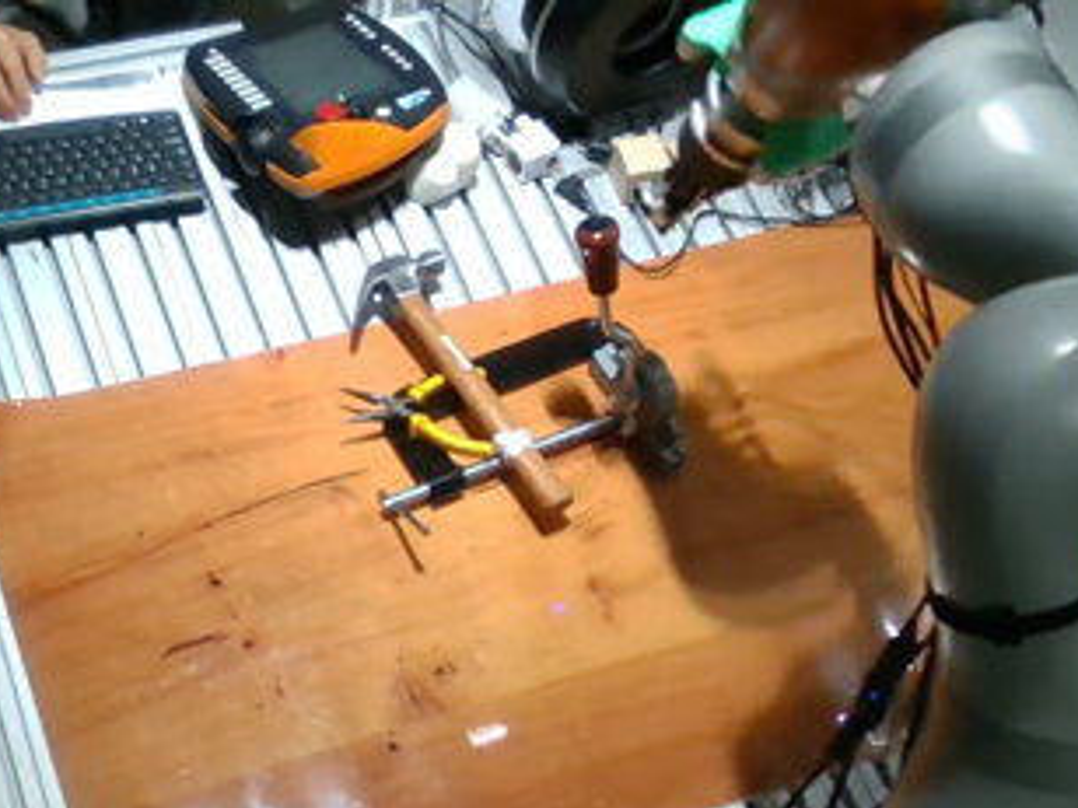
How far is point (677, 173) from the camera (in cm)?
131.6
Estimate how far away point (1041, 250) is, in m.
0.909
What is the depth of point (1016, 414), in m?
0.806
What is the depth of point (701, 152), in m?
1.274
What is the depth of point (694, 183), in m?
1.332
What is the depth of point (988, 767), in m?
0.913
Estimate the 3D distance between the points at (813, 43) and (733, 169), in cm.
20.3
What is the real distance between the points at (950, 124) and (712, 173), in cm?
38.4
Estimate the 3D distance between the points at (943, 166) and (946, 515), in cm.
21.6
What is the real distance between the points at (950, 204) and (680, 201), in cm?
46.5
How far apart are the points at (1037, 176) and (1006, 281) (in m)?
0.062
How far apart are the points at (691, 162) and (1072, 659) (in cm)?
59.7
